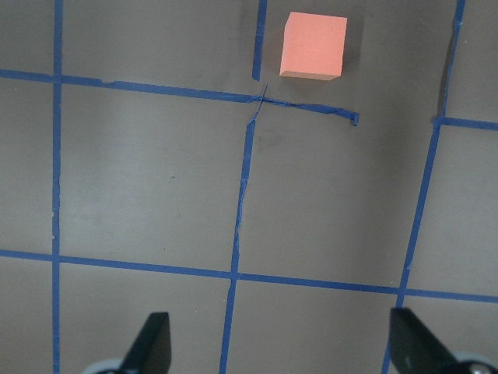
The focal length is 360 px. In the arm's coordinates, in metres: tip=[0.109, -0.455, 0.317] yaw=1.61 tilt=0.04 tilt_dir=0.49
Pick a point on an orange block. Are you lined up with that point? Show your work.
Orange block: at (313, 46)
Spot straight below the gripper: (257, 198)
Offset right in the picture ≈ 0.062 m
Offset up in the picture ≈ 0.175 m
Picture right, in the arm's axes = (cos(yaw), sin(yaw)) = (cos(1.61), sin(1.61)) = (-0.039, 0.999)
Picture up, in the arm's axes = (-sin(yaw), cos(yaw)) = (-0.999, -0.039)
Move = offset right × picture right + offset up × picture up = 0.062 × (-0.039, 0.999) + 0.175 × (-0.999, -0.039) = (-0.177, 0.055) m
Target = tip + move = (0.109, -0.455) + (-0.177, 0.055) = (-0.068, -0.400) m
Distance to move = √((-0.177)² + 0.055²) = 0.185 m
Lined up (within 0.02 m)? 0.185 ≥ 0.02, so no
